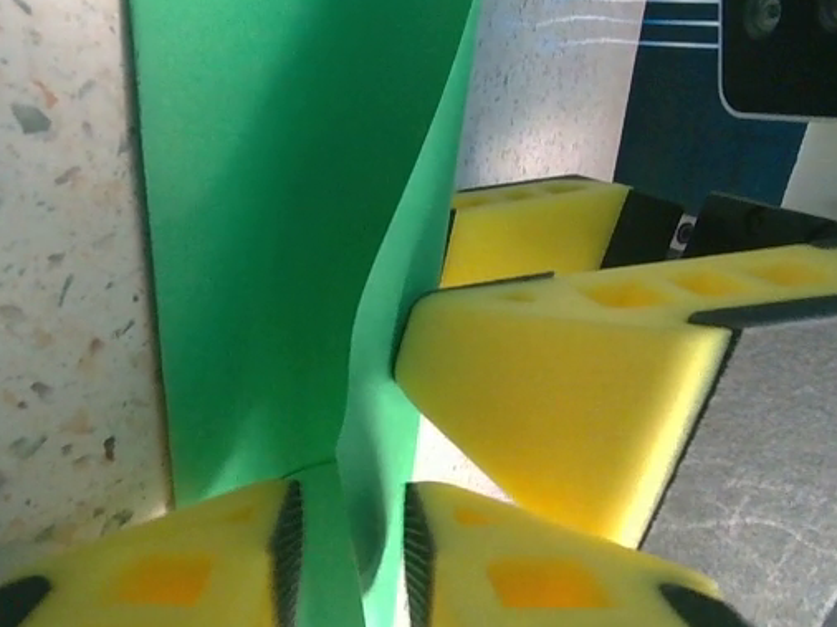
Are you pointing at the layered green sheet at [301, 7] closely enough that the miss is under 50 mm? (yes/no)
No.
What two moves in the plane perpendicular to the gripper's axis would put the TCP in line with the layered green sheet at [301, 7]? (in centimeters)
You'd move 0.8 cm left and 6.5 cm up.
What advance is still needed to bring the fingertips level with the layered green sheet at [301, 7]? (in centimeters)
About 3.2 cm, forward only.
